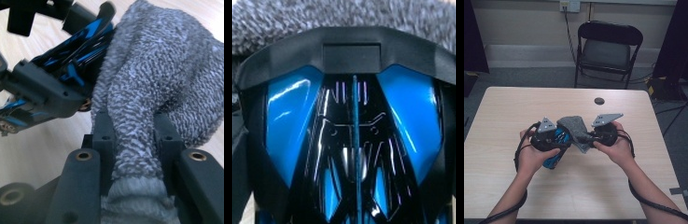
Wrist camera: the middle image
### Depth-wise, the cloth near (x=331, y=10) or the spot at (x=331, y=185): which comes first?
the spot at (x=331, y=185)

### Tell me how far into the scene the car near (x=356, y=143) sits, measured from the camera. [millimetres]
77 mm

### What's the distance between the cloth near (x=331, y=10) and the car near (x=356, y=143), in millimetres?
62 mm

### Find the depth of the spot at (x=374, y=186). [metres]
0.08 m

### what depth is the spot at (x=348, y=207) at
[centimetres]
7 cm

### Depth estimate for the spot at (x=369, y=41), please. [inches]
3 in

